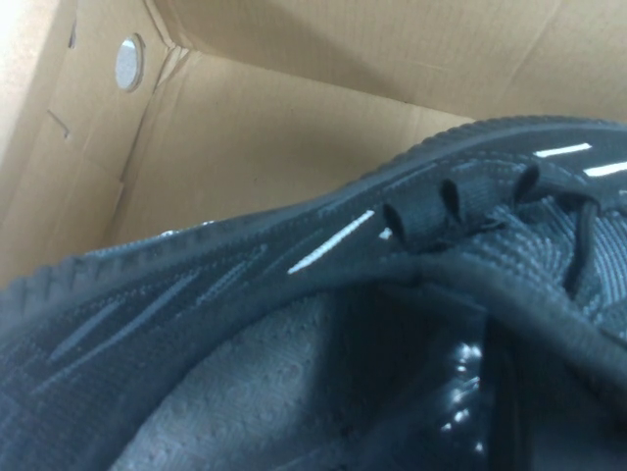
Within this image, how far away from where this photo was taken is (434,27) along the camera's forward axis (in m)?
0.251

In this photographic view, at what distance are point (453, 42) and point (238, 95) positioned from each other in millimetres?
129

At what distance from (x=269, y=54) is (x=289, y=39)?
0.081 feet

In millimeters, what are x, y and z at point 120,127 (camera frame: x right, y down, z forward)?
(-98, -61, 315)

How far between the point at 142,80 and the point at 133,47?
2.1 cm

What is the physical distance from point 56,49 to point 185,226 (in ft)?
0.395

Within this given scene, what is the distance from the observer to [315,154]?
32.8 centimetres

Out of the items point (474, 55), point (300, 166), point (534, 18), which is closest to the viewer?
point (534, 18)

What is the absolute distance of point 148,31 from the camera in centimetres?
31.9

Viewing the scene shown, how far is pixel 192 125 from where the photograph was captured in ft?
1.104

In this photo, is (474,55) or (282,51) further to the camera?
(282,51)

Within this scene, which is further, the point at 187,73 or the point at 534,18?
the point at 187,73

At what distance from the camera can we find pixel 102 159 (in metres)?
0.305

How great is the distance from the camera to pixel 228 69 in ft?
1.114

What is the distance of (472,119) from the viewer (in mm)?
319

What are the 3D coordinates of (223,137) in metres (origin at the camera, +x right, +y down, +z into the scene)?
(-0.046, -0.059, 0.334)

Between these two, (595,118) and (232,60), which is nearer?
(595,118)

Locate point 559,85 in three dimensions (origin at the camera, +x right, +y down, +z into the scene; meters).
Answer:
(0.114, -0.070, 0.266)

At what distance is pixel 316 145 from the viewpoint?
1.077ft

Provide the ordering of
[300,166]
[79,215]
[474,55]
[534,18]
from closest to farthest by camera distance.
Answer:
[534,18] < [474,55] < [79,215] < [300,166]

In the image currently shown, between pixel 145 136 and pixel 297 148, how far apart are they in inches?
3.44

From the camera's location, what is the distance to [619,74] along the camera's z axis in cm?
24.6

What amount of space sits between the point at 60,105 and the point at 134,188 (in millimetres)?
88
